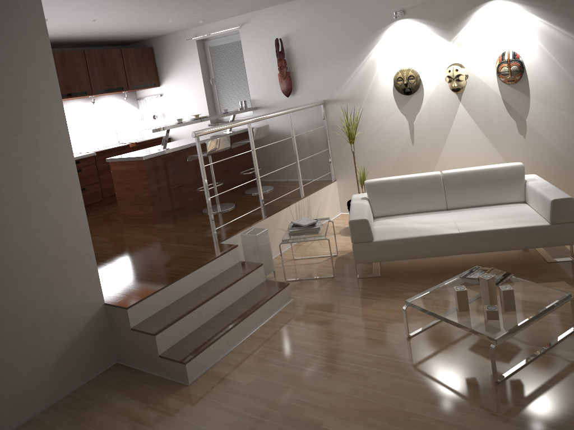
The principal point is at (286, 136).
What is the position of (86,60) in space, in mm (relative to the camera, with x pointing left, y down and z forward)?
(2792, -1057, 6838)

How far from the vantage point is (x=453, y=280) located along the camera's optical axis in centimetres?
345

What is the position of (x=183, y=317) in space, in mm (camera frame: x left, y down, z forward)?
(731, 1282, 3469)

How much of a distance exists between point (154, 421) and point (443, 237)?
2504 mm

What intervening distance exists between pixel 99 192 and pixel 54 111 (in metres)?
3.84

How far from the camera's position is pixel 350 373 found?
3000 mm

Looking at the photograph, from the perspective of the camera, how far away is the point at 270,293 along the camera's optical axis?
3.96 metres

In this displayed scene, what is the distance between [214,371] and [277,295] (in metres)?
0.86

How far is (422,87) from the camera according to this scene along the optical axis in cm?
551

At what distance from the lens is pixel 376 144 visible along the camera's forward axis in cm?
596

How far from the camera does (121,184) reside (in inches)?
227

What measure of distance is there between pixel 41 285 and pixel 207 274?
1.28m

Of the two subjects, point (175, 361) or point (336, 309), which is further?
point (336, 309)

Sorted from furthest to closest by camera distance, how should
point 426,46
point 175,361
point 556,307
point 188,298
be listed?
point 426,46 → point 188,298 → point 175,361 → point 556,307

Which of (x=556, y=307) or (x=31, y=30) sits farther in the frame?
(x=31, y=30)

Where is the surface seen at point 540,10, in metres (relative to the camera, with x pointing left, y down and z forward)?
(-2.44, -1.21, 4.73)

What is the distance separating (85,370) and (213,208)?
2584 mm

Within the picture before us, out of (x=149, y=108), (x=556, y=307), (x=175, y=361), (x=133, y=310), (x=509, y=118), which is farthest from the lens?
(x=149, y=108)

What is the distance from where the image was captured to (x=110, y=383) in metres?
3.30

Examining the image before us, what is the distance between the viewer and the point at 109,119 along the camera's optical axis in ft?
25.6

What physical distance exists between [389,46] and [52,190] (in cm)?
388

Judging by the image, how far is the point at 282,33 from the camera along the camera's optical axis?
6.42 meters

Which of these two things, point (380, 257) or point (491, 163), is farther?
point (491, 163)
